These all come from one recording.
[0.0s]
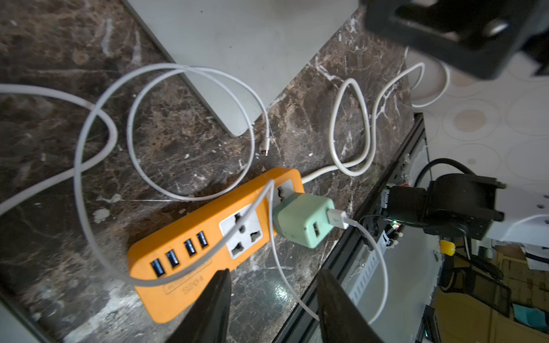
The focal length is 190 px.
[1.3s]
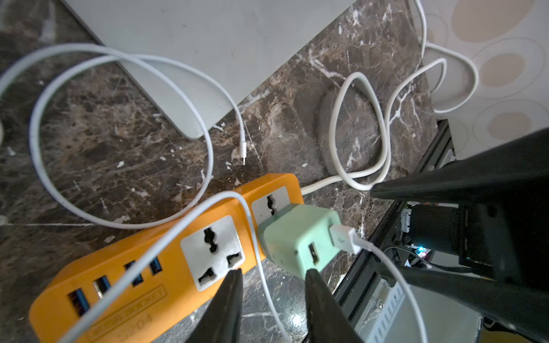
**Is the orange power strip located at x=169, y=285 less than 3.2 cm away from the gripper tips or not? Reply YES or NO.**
NO

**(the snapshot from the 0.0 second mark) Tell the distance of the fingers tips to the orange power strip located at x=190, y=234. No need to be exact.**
I'd put it at 7 cm.

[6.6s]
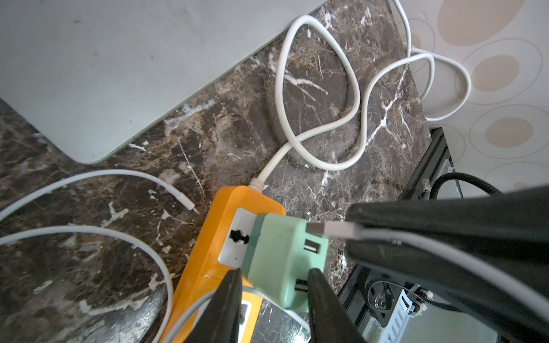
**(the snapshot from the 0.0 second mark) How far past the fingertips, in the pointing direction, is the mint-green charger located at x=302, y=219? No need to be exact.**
About 6 cm along the axis.

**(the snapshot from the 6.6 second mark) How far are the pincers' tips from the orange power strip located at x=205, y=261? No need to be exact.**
approx 4 cm

